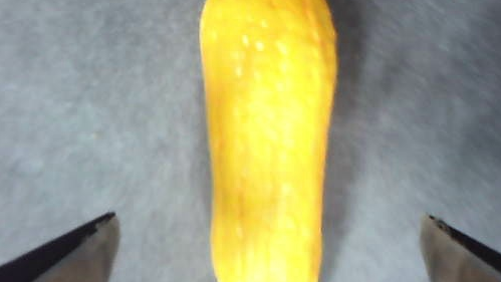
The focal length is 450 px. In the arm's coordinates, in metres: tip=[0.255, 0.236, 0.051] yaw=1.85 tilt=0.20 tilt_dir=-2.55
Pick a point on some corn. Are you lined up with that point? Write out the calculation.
Corn: pixel (268, 151)
Going straight down, the gripper lands at: (278, 222)
Gap right in the image ≈ -0.003 m
Gap up in the image ≈ 0.023 m
Image right, in the arm's axes = (cos(yaw), sin(yaw)) = (cos(1.85), sin(1.85)) = (-0.276, 0.961)
Image up, in the arm's axes = (-sin(yaw), cos(yaw)) = (-0.961, -0.276)
Move = gap right × image right + gap up × image up = -0.003 × (-0.276, 0.961) + 0.023 × (-0.961, -0.276) = (-0.021, -0.009) m
New position = tip + move = (0.255, 0.236) + (-0.021, -0.009) = (0.234, 0.227) m
Distance to move = √((-0.021)² + (-0.009)²) = 0.023 m
Lined up (within 0.02 m)? 0.023 ≥ 0.02, so no
